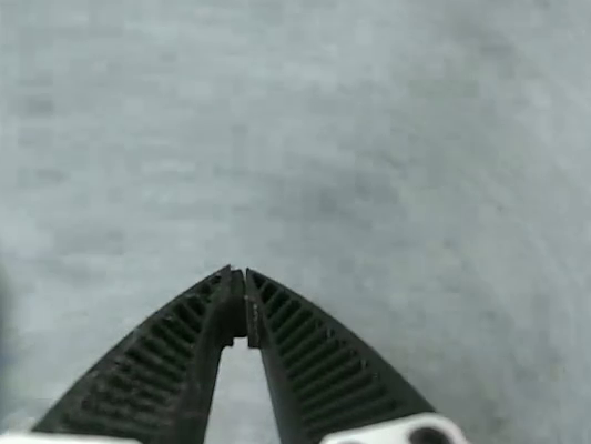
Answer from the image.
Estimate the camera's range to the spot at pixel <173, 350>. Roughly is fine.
Roughly 10 centimeters.
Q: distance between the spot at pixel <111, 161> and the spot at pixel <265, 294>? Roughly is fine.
7 centimeters or so.
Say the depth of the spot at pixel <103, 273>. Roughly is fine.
16 centimeters or so.
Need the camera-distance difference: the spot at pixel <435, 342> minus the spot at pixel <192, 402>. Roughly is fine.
by 8 centimeters
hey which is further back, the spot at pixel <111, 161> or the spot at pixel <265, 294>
The spot at pixel <111, 161> is deeper.
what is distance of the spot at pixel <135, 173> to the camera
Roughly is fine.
I'd say 16 centimeters.
